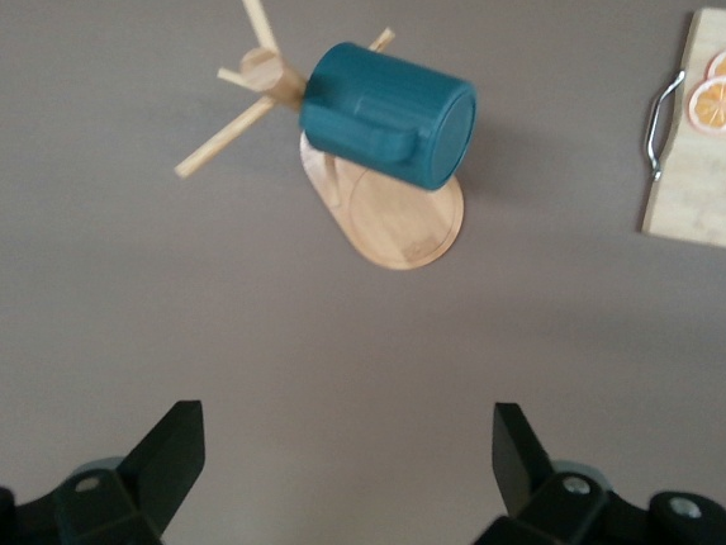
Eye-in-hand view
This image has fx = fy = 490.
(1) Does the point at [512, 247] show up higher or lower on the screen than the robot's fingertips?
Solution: Higher
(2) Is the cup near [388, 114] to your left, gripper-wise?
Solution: No
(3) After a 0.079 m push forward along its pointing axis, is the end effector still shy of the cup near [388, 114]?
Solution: Yes
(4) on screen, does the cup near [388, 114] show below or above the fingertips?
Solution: Above
